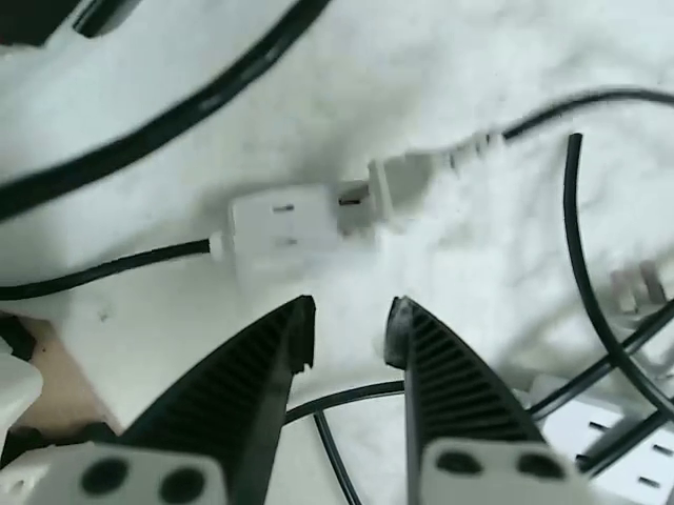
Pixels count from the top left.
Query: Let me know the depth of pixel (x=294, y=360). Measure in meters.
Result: 0.121 meters
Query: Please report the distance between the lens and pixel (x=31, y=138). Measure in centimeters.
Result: 16.7 centimeters
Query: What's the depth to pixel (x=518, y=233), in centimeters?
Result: 16.7 centimeters
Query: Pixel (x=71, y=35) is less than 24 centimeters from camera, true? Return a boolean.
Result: True
